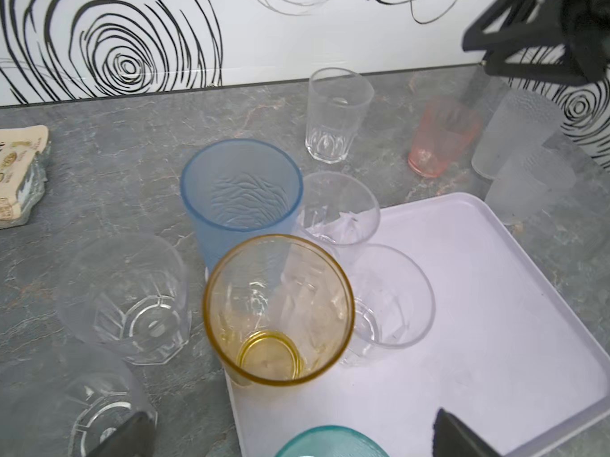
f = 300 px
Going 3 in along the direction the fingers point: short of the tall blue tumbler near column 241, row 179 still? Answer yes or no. Yes.
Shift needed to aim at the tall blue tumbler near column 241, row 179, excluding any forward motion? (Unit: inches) Approximately 1.7 in to the left and 1.1 in up.
